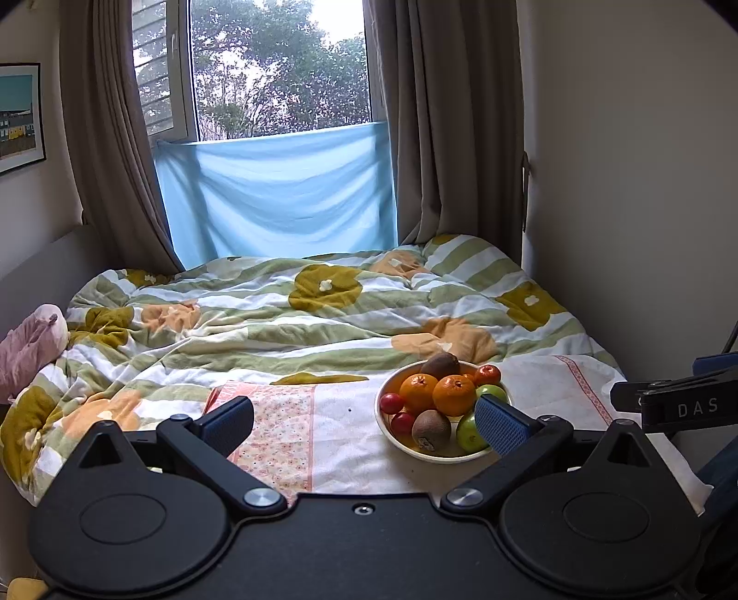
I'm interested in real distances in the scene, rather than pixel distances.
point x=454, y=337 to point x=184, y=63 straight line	174 cm
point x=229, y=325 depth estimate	107 cm
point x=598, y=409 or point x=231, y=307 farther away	point x=231, y=307
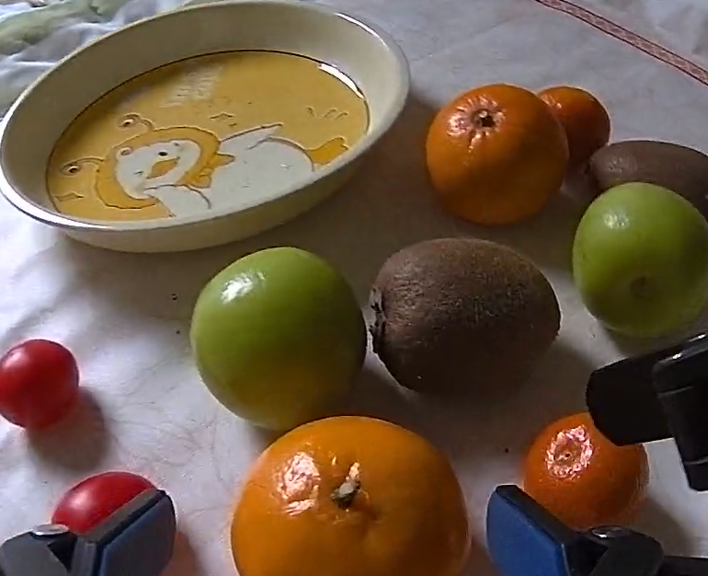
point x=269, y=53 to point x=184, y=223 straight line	18 cm
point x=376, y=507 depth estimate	15 cm
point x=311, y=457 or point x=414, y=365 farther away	point x=414, y=365
